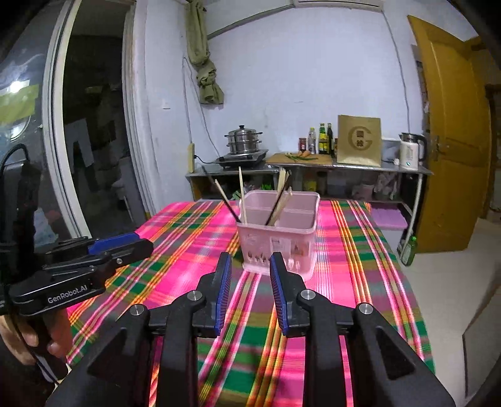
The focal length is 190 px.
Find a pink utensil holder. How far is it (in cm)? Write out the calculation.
Location: (277, 241)
Opposite edges: (236, 224), (315, 234)
Size in pixels = sqrt((315 - 236)**2 + (234 - 224)**2) = 80 px
Physical size ~ 14.0 cm
Distance from the camera = focal length * physical size / size in pixels = 190 * 14.0 / 80 = 33.2 cm
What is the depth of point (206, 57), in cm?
127.3
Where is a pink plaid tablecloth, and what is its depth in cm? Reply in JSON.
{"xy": [360, 250], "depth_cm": 38.3}
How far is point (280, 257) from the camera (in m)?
0.113
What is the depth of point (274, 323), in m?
0.260
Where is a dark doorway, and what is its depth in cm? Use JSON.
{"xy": [90, 141], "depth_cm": 195.4}
